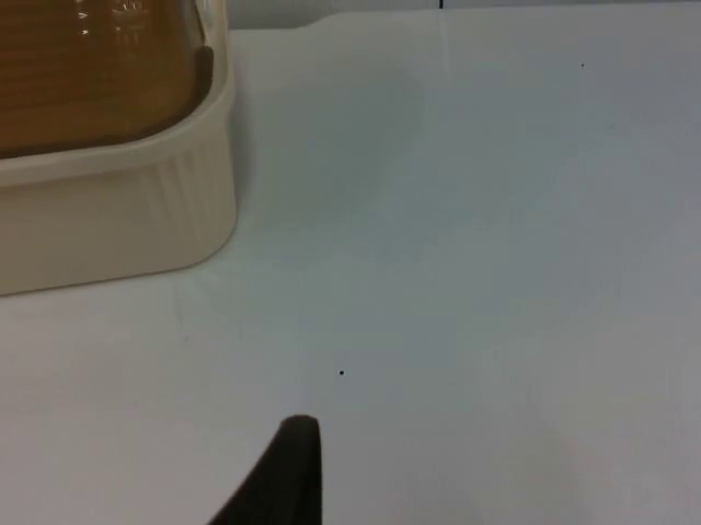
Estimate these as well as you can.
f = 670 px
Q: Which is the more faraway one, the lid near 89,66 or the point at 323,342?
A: The point at 323,342 is the farther one.
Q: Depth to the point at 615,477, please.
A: Looks like 399 mm.
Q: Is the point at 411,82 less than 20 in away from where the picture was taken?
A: No
